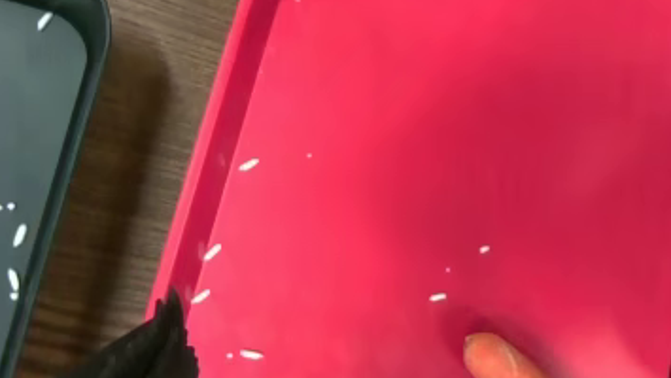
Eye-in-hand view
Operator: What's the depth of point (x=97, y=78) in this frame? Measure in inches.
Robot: Approx. 7.3 inches
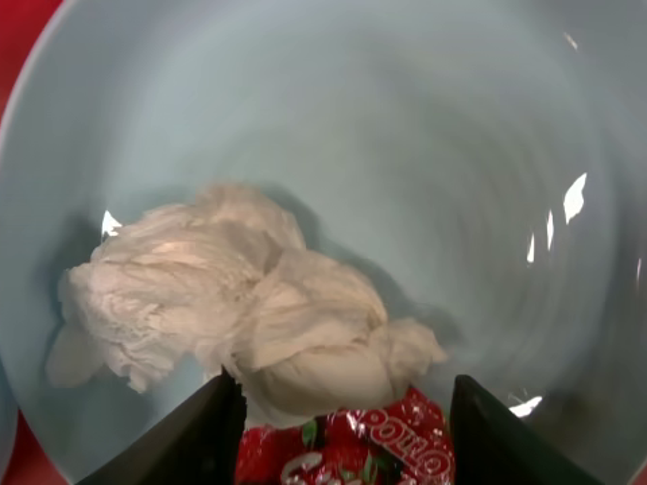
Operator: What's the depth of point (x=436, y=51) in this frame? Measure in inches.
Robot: Approx. 5.0 inches
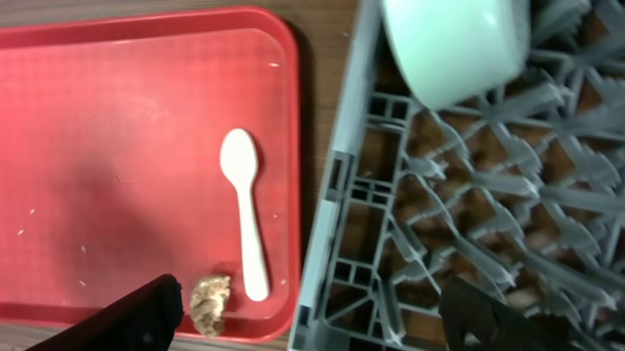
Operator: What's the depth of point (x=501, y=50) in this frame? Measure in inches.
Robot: Approx. 6.0 inches
